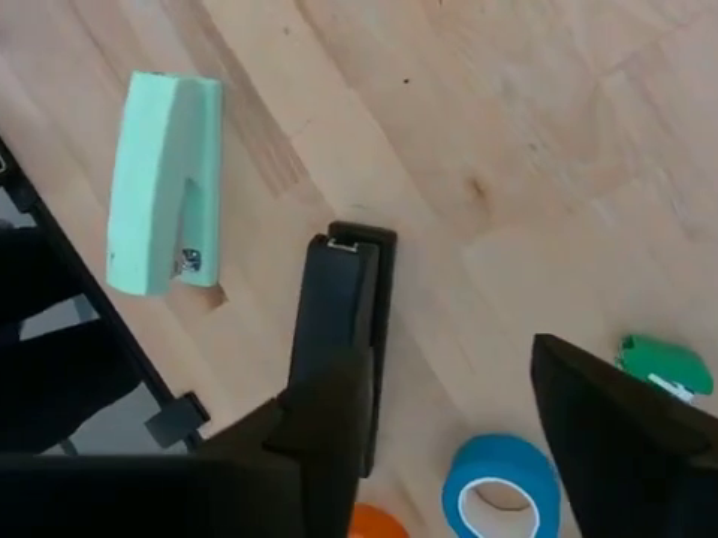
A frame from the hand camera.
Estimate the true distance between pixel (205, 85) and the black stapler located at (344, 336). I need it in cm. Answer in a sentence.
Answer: They're about 15 centimetres apart.
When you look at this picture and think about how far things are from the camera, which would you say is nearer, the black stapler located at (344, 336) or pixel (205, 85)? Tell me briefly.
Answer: The black stapler located at (344, 336).
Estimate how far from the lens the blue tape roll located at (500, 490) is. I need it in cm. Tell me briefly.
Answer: Roughly 27 centimetres.
